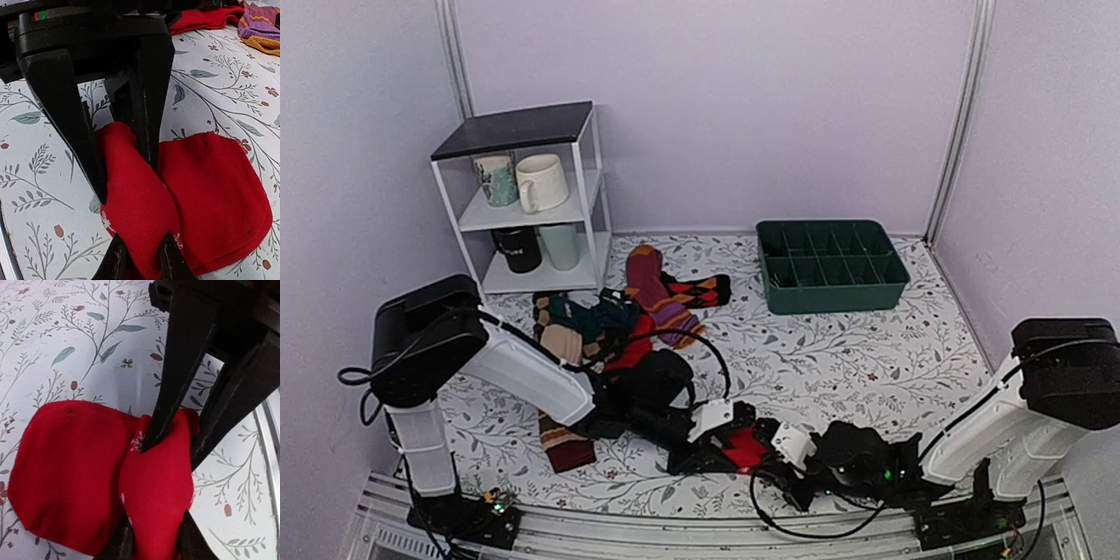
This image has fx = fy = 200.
does the socks near (x=70, y=472) sit closer to the lens than the spot at pixel (x=0, y=370) does
(a) Yes
(b) No
Answer: (a) Yes
How far from the camera would you say the spot at pixel (x=253, y=392) is?
(a) 0.07 m
(b) 0.11 m
Answer: (a) 0.07 m
Is the gap between the camera and the spot at pixel (x=8, y=455) smaller than 0.058 m?
(a) No
(b) Yes
Answer: (a) No
What distance is the spot at pixel (x=87, y=389) from the camera at?
(a) 0.07 m
(b) 0.14 m
Answer: (b) 0.14 m
From where the camera stands, is the spot at pixel (x=36, y=349) or the spot at pixel (x=56, y=546) closer?
(a) the spot at pixel (x=36, y=349)
(b) the spot at pixel (x=56, y=546)
Answer: (b) the spot at pixel (x=56, y=546)
How far would I have to move to get from the spot at pixel (x=130, y=520) to the socks near (x=70, y=472) in a straight line?
(a) 0.08 m
(b) 0.04 m
Answer: (b) 0.04 m
